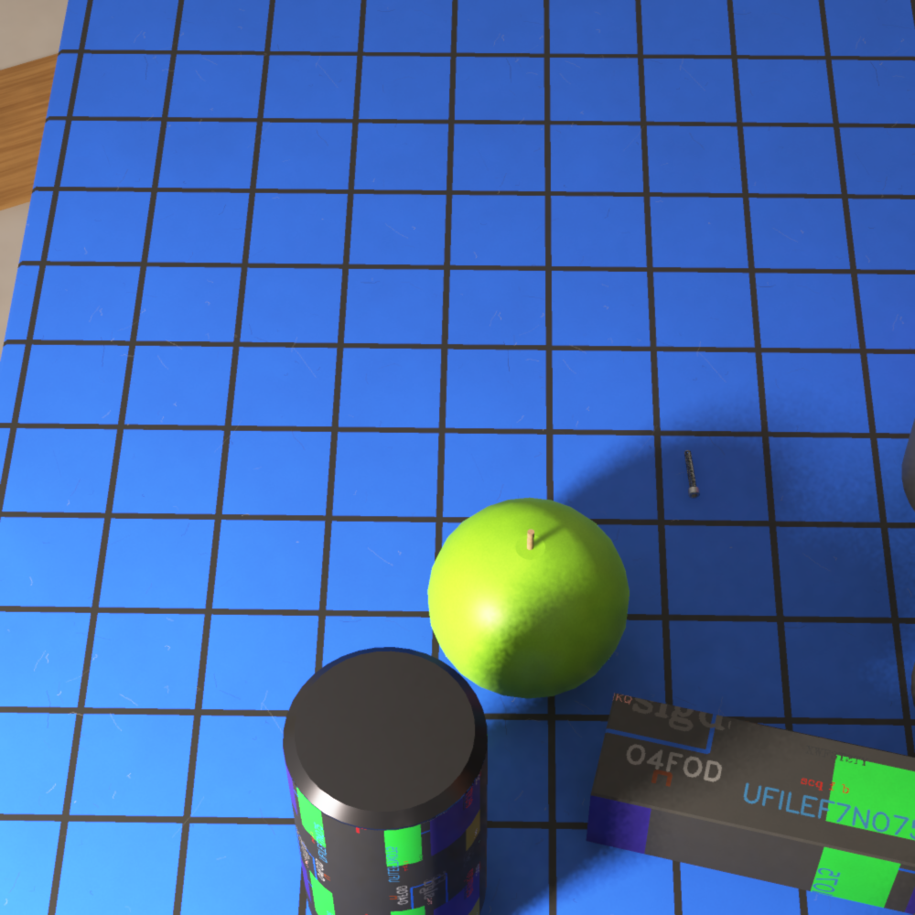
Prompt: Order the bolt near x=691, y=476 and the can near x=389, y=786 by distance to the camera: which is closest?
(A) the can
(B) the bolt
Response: A

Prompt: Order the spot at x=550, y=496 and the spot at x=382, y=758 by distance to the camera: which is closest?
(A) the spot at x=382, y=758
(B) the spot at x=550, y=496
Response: A

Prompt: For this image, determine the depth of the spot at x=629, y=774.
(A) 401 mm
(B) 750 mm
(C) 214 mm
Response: B

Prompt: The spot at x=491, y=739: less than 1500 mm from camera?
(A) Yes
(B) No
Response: A

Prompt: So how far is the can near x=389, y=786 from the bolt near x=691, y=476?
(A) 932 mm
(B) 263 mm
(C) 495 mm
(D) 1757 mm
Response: B

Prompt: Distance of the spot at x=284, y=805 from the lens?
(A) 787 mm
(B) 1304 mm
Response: A

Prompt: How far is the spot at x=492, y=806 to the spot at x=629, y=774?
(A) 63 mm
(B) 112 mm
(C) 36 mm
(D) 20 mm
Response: A

